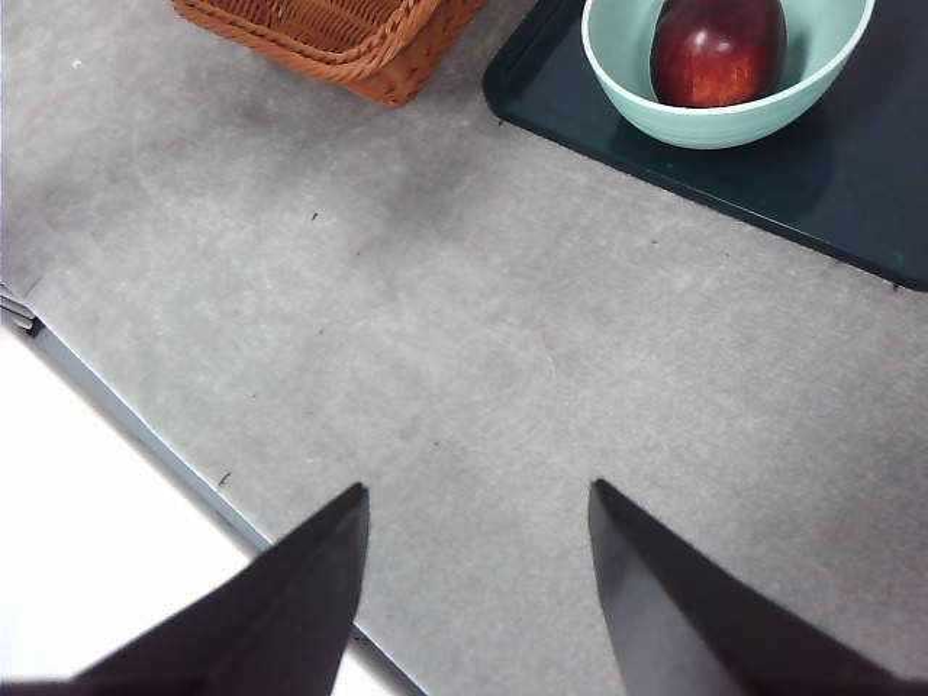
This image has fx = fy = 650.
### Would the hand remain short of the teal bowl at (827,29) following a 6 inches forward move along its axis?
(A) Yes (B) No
A

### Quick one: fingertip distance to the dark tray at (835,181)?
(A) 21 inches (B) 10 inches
B

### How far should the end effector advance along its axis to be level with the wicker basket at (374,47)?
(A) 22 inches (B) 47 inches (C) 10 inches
C

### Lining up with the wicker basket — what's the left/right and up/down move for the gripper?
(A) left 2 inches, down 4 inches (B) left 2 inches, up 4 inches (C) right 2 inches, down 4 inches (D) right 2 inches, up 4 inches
B

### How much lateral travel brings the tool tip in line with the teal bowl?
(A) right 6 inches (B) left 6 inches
A

